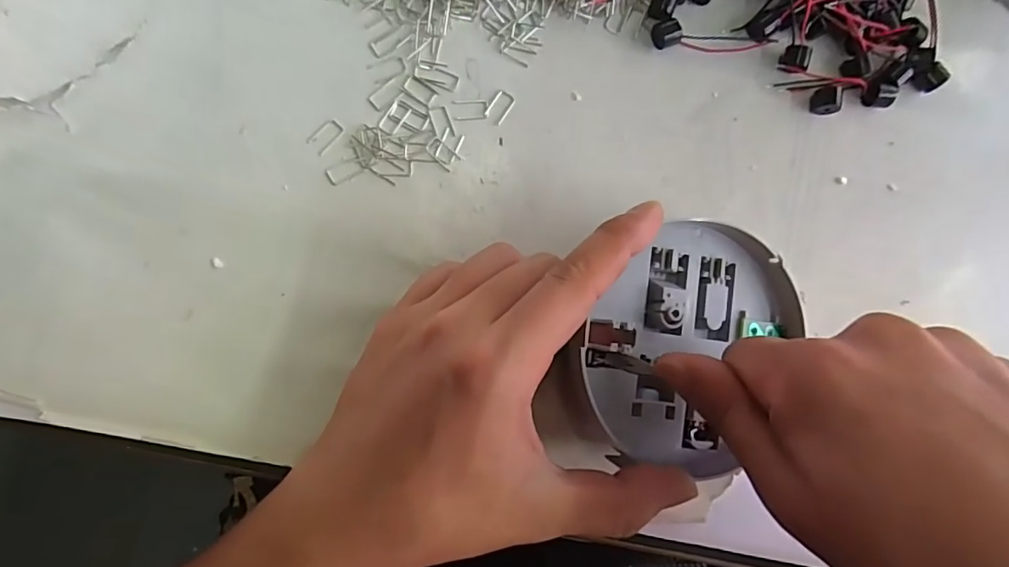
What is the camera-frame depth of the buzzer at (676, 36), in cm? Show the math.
Opposite edges: (649, 33), (775, 41)
Real size parallel to the image plane ≈ 5.9 cm
Size in the image = √((775 - 649)² + (41 - 33)²) = 126 px
Focal length ≈ 530 px
Depth = focal length × real size / size in the image = 530 × 5.9 / 126 = 24.8 cm
